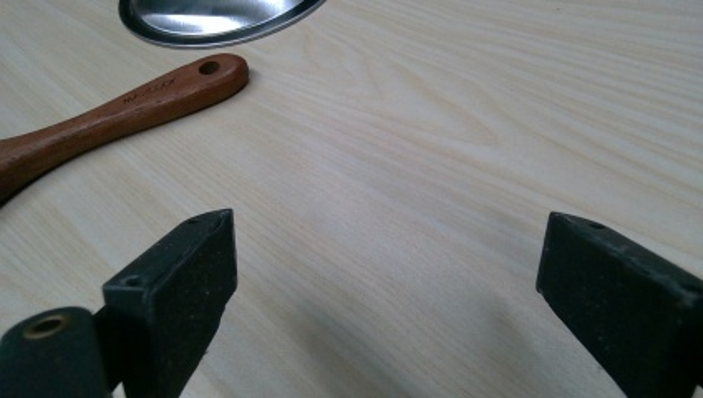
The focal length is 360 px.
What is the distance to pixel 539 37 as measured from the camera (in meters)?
0.185

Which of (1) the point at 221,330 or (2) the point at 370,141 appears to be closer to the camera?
(1) the point at 221,330

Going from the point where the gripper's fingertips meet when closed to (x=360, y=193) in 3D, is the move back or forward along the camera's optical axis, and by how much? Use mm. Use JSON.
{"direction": "forward", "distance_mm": 31}

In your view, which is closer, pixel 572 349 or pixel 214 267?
pixel 214 267

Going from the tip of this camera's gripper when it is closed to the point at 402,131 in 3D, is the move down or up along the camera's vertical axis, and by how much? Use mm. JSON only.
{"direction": "up", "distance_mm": 36}

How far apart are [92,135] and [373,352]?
0.154m

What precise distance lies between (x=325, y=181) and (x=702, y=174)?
142 mm

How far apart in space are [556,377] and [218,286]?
97 mm

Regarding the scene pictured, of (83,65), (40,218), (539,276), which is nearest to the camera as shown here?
(539,276)

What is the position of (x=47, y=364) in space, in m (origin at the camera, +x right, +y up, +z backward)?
(-0.040, -0.022, -0.047)

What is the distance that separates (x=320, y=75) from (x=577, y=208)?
12.9 centimetres

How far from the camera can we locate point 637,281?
6.2 cm

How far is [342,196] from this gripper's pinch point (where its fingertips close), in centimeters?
3.4

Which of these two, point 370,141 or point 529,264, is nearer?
point 529,264

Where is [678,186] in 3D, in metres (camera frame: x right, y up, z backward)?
(0.121, 0.005, -0.132)

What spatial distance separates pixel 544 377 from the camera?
103 mm

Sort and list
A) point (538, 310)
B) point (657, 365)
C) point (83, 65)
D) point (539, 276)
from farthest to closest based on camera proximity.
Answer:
point (83, 65) → point (538, 310) → point (539, 276) → point (657, 365)

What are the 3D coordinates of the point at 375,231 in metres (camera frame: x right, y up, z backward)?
(0.009, -0.012, -0.134)

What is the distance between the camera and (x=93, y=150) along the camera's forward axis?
0.553 feet

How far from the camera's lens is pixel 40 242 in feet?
0.470

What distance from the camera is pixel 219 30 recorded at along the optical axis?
208 mm

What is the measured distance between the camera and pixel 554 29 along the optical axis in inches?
7.35

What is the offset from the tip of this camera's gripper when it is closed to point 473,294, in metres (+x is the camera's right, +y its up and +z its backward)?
(0.031, -0.025, -0.006)

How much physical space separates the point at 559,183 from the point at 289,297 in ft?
0.359

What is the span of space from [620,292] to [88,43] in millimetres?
280

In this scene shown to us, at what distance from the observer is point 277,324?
11.9 centimetres

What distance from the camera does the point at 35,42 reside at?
0.731ft
